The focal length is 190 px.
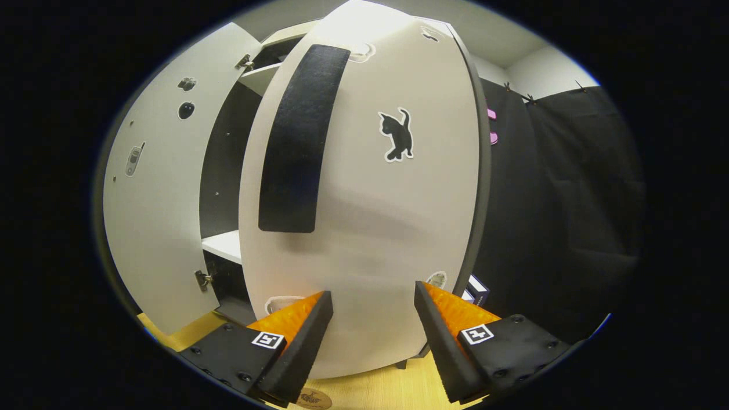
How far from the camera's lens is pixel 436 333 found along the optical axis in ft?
0.23

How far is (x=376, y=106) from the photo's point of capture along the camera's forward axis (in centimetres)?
14.8

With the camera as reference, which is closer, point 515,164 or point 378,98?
point 378,98

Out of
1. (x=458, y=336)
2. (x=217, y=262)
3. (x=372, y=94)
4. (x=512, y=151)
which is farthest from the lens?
(x=512, y=151)

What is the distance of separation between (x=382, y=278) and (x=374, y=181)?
3.95 inches

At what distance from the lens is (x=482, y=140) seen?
0.21 m

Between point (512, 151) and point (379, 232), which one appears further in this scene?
point (512, 151)

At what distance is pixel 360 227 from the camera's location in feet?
0.49

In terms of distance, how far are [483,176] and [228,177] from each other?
1.724 ft

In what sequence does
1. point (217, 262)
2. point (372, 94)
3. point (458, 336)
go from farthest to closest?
1. point (217, 262)
2. point (372, 94)
3. point (458, 336)

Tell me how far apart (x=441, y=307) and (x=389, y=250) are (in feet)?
0.24

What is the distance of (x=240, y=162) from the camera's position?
0.40m

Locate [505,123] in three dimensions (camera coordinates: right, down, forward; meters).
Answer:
(0.701, -0.478, 0.637)

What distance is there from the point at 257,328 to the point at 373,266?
11.2 cm

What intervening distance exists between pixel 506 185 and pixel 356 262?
841 millimetres

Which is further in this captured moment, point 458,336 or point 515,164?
point 515,164

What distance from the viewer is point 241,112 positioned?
33.6 centimetres

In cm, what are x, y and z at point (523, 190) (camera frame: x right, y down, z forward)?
(76.1, -8.9, 64.2)

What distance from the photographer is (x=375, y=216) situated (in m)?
0.15

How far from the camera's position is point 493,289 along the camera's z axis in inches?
26.59

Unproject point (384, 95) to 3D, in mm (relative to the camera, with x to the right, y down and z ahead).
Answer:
(19, -121, 149)

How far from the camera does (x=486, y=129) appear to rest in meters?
0.21

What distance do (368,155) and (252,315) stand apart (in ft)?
1.61
